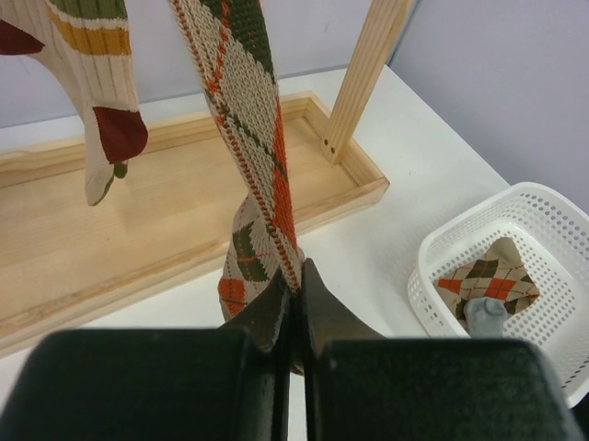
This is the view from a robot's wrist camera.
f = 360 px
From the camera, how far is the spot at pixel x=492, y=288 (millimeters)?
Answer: 517 millimeters.
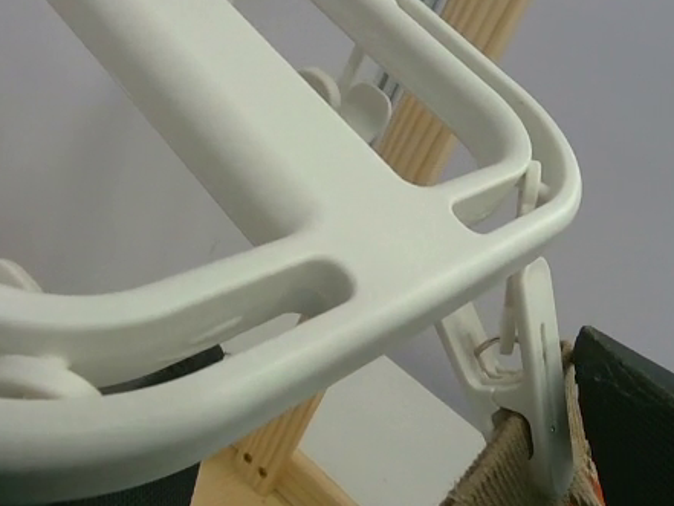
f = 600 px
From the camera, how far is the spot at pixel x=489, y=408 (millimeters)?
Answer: 126 millimeters.
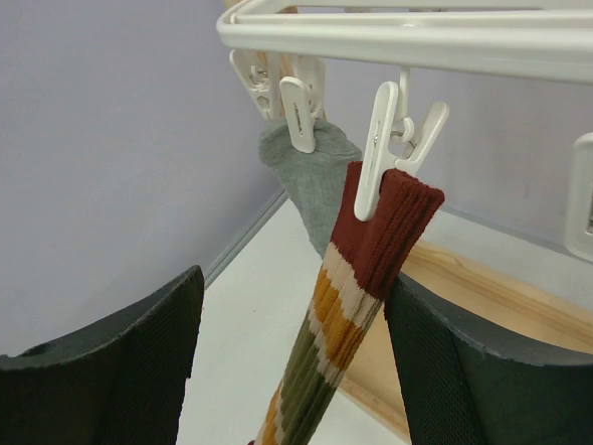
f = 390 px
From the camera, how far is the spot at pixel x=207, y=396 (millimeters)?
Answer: 569 millimeters.
